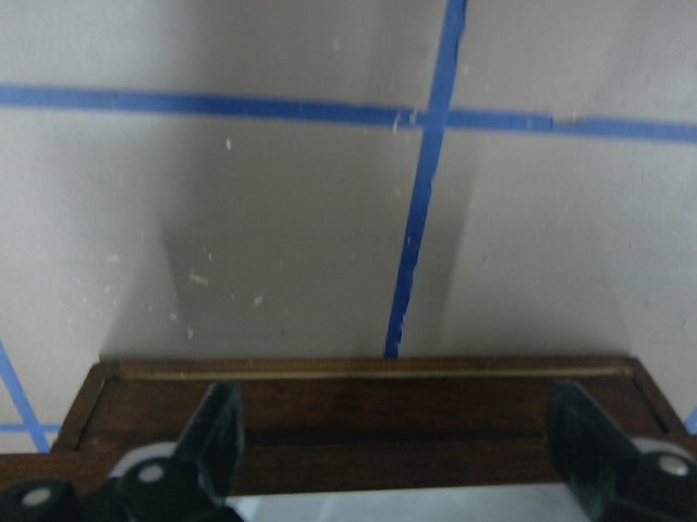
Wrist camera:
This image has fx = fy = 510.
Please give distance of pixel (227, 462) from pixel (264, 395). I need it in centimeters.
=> roughly 17.1 cm
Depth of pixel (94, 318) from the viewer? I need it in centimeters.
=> roughly 29.5 cm
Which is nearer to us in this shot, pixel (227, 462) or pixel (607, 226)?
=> pixel (227, 462)
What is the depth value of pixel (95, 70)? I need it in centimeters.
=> roughly 21.4 cm
